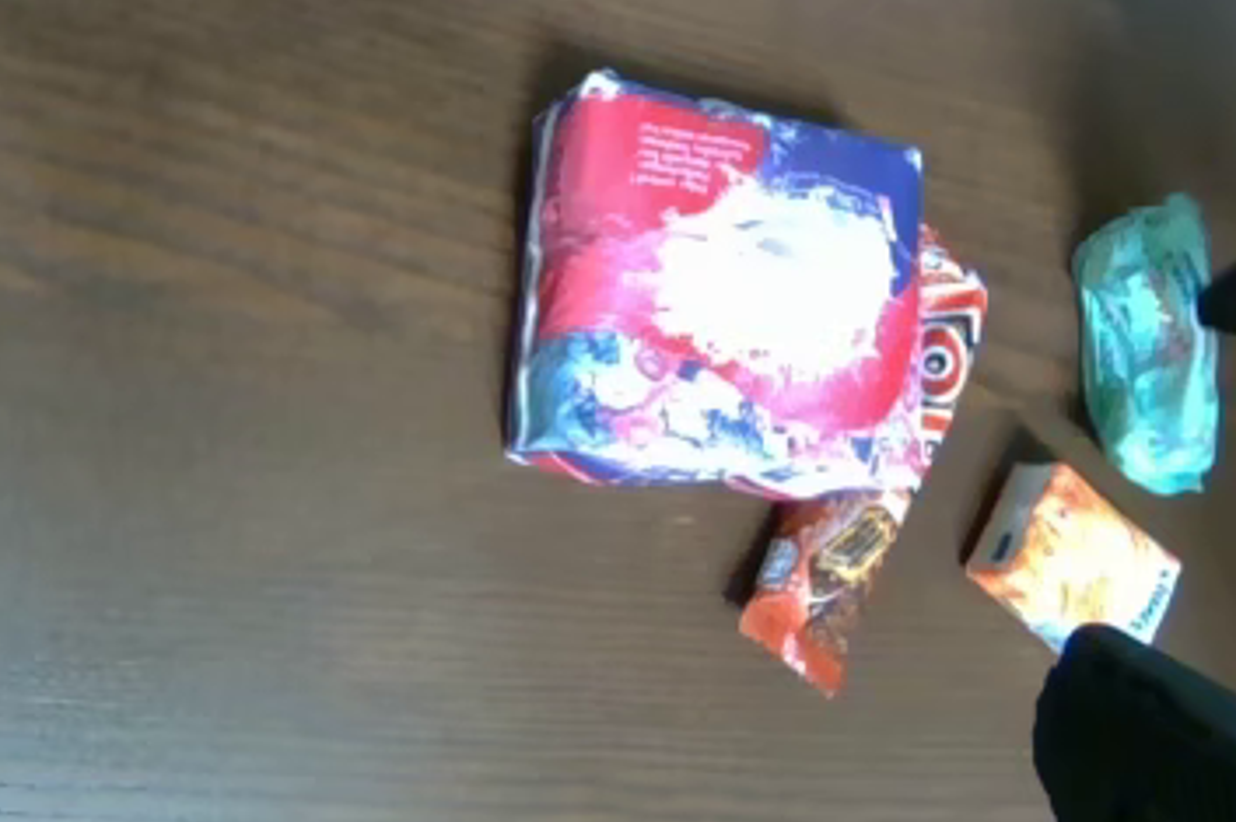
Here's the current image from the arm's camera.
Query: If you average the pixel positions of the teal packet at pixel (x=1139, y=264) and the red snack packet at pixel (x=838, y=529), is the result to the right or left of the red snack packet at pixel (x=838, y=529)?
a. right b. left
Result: a.
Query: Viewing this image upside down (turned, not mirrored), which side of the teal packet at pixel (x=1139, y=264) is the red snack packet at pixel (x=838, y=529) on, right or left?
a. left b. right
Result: b.
